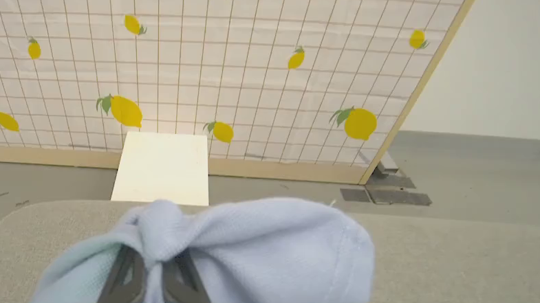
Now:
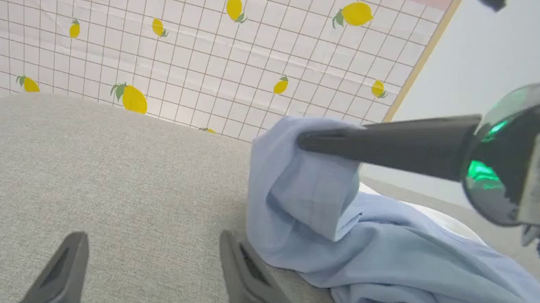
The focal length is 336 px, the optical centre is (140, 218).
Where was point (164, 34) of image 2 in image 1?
[142, 30]
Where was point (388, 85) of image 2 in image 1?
[429, 32]
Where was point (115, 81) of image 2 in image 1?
[98, 95]
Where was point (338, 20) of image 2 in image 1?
out of view
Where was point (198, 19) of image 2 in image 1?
[180, 4]
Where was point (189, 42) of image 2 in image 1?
[175, 33]
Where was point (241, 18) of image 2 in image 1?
out of view
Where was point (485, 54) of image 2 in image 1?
out of view
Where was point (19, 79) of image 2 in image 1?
out of view
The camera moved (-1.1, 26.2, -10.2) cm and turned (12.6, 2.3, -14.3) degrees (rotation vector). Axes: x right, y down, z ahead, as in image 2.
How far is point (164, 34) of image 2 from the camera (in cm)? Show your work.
Match in image 1: (142, 30)
Lens distortion: small
Corrected for the turn = (142, 30) rotated by (-12.6, -2.3, 14.3) degrees = (163, 121)
Disparity in y = 121 - 34 = 87 px
Pixels from centre = 121 - 218 = -97 px
Depth = (focal length × move down - pixels from centre × move ahead) / disparity = (336 × 26.2 - (-97) × (-10.2)) / 87 = (8803.2 - 989.4) / 87 = 7813.8 / 87 = 89.8 cm
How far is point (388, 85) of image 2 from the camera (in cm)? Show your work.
Match in image 1: (429, 32)
Lens distortion: too large to triangulate
Depth ≈ 82.5 cm
